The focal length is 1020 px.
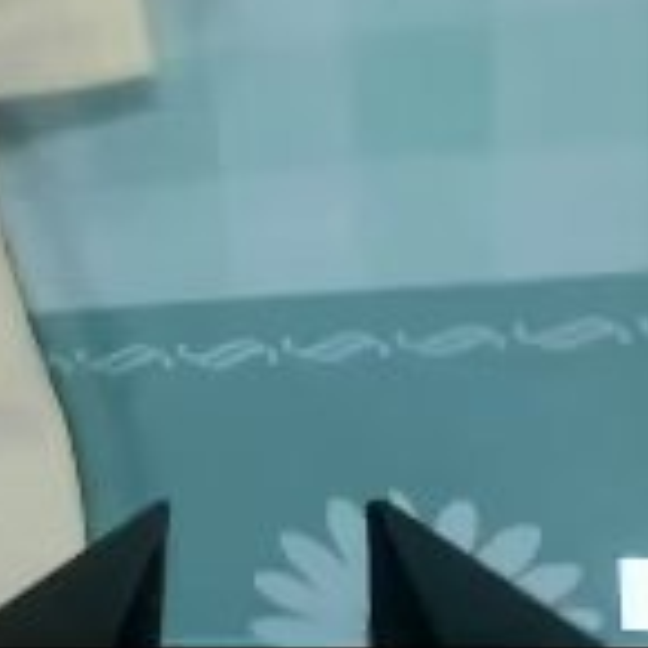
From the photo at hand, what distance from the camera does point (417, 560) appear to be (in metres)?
0.164

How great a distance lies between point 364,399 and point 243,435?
0.142 ft

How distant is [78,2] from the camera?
0.303 m

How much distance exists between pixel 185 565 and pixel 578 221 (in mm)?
180

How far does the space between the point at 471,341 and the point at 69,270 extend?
13.2cm

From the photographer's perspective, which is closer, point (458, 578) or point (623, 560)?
point (458, 578)

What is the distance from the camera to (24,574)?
1.210 feet

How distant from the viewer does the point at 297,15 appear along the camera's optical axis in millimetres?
298

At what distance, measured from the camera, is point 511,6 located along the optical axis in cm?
29.0

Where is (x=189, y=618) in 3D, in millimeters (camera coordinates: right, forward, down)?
(-49, 372, 108)

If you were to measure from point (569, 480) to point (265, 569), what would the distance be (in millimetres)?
109

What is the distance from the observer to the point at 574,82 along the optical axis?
29.5 centimetres

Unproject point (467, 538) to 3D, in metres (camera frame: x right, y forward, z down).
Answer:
(0.048, 0.346, 0.072)

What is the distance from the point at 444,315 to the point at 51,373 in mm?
135

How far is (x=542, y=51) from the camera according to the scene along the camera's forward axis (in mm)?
293

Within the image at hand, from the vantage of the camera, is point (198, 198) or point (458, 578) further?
point (198, 198)

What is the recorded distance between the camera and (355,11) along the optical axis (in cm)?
29.6

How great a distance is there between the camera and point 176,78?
0.308 meters

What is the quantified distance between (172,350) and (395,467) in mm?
83

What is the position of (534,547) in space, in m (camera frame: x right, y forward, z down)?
(0.070, 0.346, 0.074)

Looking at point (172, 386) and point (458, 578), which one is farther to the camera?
point (172, 386)
